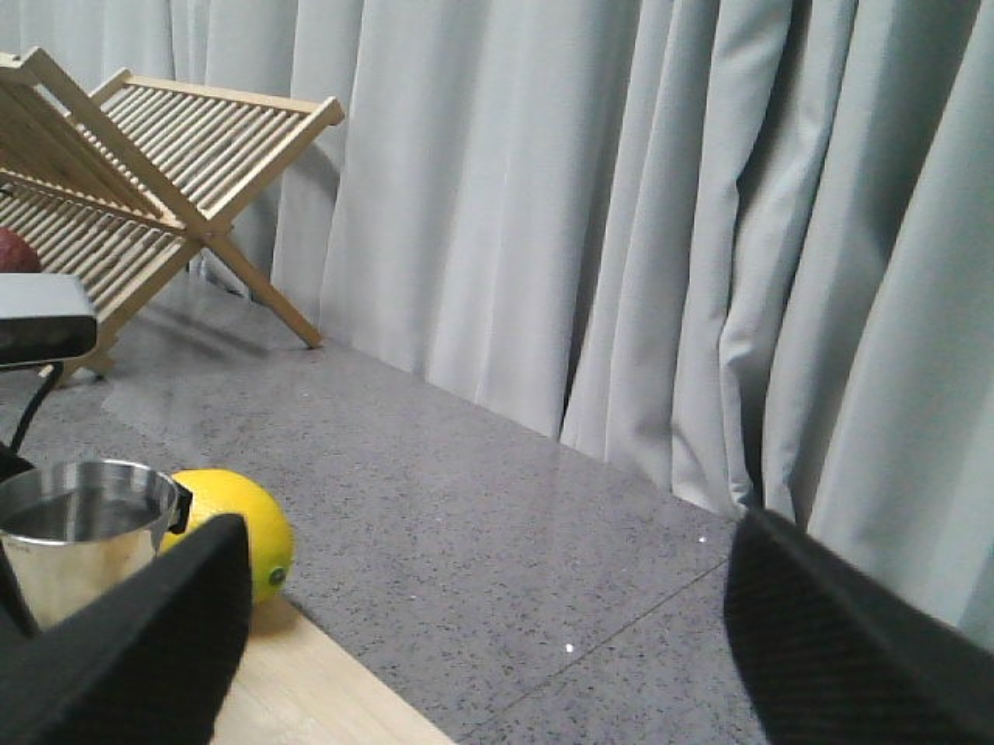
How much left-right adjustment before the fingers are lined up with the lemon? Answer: Left by 0.132 metres.
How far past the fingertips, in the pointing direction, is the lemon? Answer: Around 0.223 metres.
